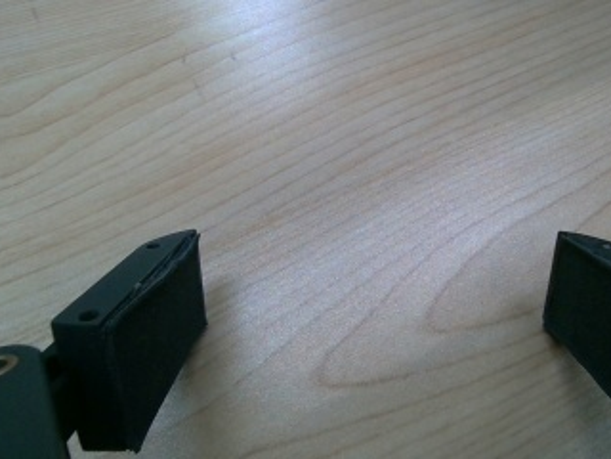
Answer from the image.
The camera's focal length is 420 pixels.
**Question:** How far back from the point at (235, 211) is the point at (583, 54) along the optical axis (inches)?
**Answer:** Approx. 0.8 in

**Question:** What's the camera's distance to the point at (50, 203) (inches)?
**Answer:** Approx. 4.8 in

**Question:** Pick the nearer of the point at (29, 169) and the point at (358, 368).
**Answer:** The point at (358, 368)

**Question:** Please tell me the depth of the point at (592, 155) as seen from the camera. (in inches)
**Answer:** Approx. 4.6 in

